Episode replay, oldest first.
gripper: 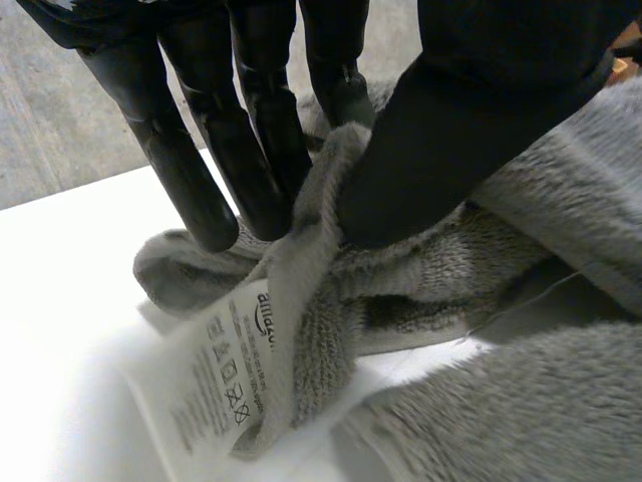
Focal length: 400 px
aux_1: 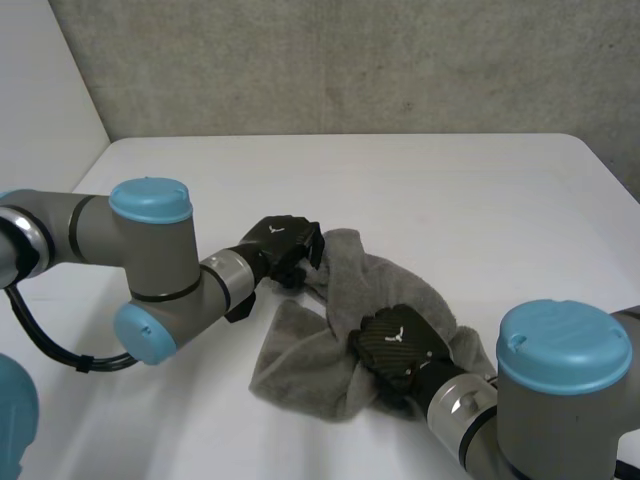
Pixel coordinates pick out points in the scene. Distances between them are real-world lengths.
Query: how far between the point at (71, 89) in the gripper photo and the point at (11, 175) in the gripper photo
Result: approx. 13.2 centimetres
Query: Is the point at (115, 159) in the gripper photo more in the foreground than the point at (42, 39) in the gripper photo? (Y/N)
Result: N
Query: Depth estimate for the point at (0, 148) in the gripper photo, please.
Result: approx. 47.0 centimetres
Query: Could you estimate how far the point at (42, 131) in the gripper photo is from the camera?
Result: approx. 49.5 centimetres
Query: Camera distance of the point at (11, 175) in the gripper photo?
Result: approx. 48.2 centimetres
